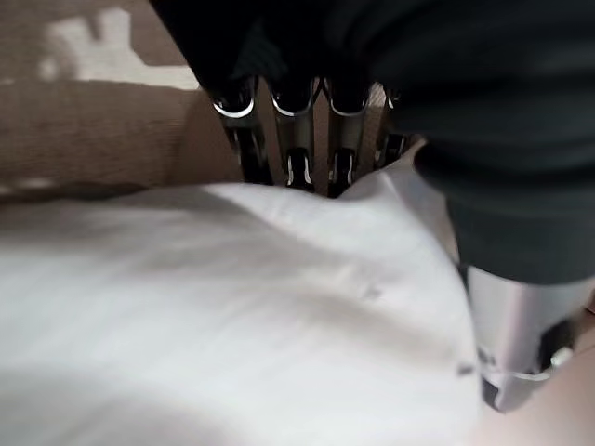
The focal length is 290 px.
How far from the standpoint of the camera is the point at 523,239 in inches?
3.08

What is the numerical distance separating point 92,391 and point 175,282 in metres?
0.042

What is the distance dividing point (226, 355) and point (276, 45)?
0.097 meters

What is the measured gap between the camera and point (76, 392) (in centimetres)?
9.2

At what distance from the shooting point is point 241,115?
101 mm

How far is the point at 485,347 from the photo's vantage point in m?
0.115

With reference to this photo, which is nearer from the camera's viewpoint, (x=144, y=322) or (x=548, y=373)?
(x=144, y=322)

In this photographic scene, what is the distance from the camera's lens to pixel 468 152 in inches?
2.72

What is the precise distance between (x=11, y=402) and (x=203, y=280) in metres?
0.068

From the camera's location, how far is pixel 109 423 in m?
0.093

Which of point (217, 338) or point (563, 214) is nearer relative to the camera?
point (563, 214)

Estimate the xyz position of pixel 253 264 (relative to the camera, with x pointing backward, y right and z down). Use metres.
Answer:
(-0.103, -0.018, 0.009)

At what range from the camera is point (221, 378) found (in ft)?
0.322

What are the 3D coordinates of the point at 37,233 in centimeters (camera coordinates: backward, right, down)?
(-9.7, -8.9, -0.2)

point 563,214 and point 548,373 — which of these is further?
point 548,373

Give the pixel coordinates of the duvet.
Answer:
[232,316]

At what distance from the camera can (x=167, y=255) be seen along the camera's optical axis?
3.90 inches
